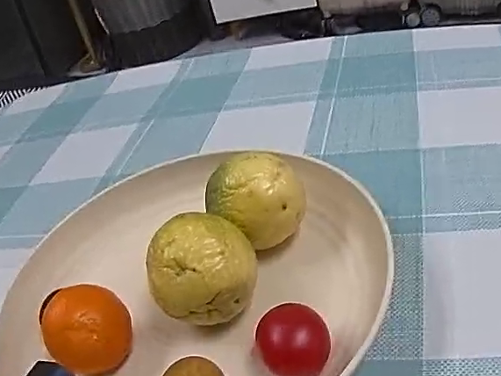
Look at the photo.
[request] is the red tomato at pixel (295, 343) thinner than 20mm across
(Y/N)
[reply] N
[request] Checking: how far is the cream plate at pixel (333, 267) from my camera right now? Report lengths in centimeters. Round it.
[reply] about 25cm
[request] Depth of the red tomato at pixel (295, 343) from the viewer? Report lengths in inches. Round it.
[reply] about 8in
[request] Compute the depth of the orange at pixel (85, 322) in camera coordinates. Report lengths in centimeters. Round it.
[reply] about 21cm
